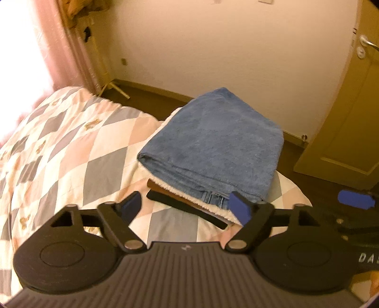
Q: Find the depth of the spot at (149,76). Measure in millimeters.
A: 1667 millimeters from the camera.
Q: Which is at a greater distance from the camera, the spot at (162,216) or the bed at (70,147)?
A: The bed at (70,147) is further away.
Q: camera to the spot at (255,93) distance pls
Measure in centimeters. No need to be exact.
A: I'd say 120 centimeters.
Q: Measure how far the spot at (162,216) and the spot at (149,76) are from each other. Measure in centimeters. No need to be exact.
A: Roughly 158 centimeters in a straight line.
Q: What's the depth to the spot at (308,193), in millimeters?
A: It's roughly 972 millimeters from the lens.
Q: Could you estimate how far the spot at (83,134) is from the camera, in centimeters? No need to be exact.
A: Roughly 55 centimeters.
